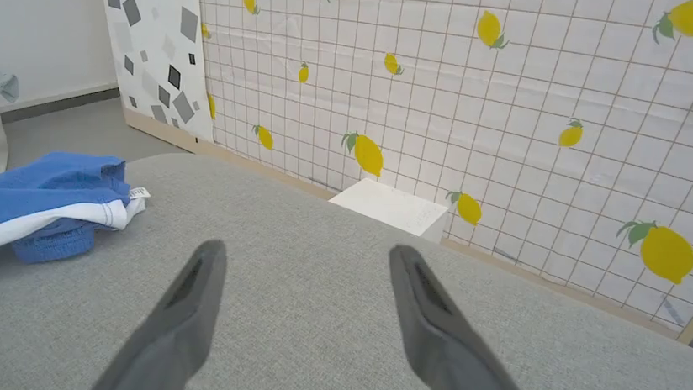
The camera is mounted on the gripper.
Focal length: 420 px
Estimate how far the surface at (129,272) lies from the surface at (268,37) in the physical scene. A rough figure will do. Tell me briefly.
About 846 millimeters.
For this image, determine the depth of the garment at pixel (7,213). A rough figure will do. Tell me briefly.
The camera is 307 millimeters from the garment at pixel (7,213).
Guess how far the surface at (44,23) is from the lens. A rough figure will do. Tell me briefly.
1592 millimeters.
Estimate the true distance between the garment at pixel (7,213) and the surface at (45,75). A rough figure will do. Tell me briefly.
Roughly 1774 millimeters in a straight line.
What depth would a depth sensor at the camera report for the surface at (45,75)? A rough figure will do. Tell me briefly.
1656 millimeters from the camera.
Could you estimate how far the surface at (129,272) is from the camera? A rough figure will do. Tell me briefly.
Maybe 331 millimeters.
